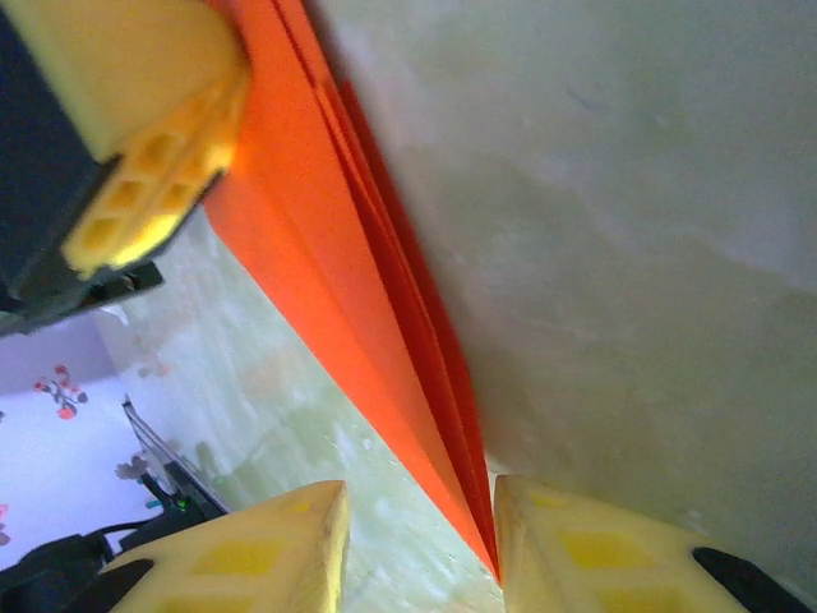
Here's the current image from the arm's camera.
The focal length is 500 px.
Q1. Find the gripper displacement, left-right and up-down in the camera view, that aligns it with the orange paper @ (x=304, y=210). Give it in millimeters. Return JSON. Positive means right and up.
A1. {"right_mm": -26, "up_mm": 45}

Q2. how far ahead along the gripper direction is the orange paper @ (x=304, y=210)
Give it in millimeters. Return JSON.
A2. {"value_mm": 40}

